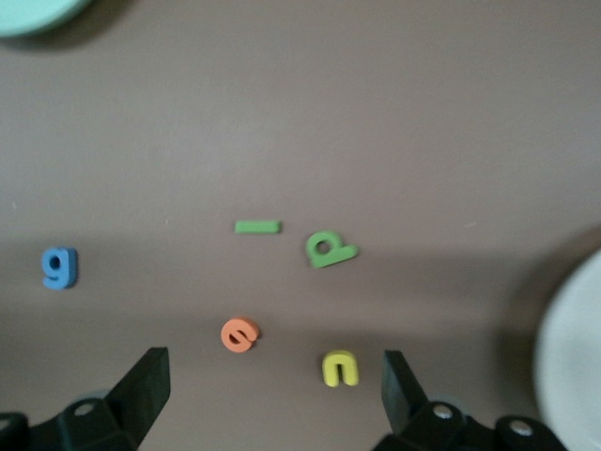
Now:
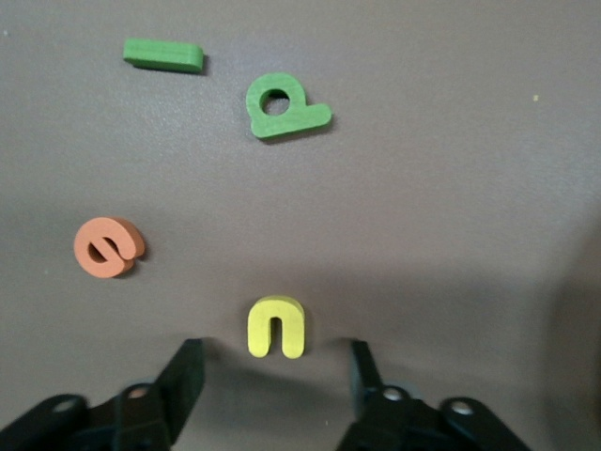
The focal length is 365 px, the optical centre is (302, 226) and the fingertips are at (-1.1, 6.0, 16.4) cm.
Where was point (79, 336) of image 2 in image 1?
[229, 385]
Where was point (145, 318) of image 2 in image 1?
[264, 372]
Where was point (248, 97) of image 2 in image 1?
[308, 246]
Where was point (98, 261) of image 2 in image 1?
[235, 343]
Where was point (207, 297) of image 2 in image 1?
[297, 356]
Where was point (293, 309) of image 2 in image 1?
[349, 358]
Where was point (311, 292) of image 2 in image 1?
[357, 347]
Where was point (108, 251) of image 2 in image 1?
[240, 337]
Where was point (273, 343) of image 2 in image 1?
[340, 378]
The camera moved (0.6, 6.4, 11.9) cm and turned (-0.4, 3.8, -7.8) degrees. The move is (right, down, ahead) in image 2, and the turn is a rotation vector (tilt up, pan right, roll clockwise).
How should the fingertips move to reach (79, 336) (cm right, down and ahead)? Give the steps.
In image 1: (229, 385)
Lens distortion: small
Without the rotation = (229, 385) rotated by (0.4, -3.8, 7.8) degrees = (183, 372)
Parallax in x = 183 - 79 = 104 px
Pixels from centre = 183 - 302 = -119 px
Depth = (focal length * move right - pixels from centre * move ahead) / parallax = (365 * 0.6 - (-119) * 11.9) / 104 = (219 - (-1416.1)) / 104 = 1635.1 / 104 = 15.7 cm
Right of the camera ≈ -9.7 cm
Down from the camera ≈ 4.8 cm
From the fingertips = (right, down, depth) - fingertips = (-9.7, 4.8, 15.7) - (-1.1, 6.0, 16.4) = (-8.6, -1.2, -0.7) cm
Between the fingers? no
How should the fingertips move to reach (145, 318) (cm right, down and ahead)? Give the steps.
In image 1: (264, 372)
Lens distortion: small
Without the rotation = (264, 372) rotated by (0.4, -3.8, 7.8) degrees = (220, 362)
Parallax in x = 220 - 145 = 75 px
Pixels from centre = 220 - 302 = -82 px
Depth = (focal length * move right - pixels from centre * move ahead) / parallax = (365 * 0.6 - (-82) * 11.9) / 75 = (219 - (-975.8)) / 75 = 1194.8 / 75 = 15.9 cm
Right of the camera = (x - centre x) * depth / focal length = (145 - 302) * 15.9 / 365 = -6.8 cm
Down from the camera = (y - centre y) * depth / focal length = (318 - 226) * 15.9 / 365 = 4.0 cm
From the fingertips = (right, down, depth) - fingertips = (-6.8, 4.0, 15.9) - (-1.1, 6.0, 16.4) = (-5.7, -2.0, -0.5) cm
Between the fingers? no
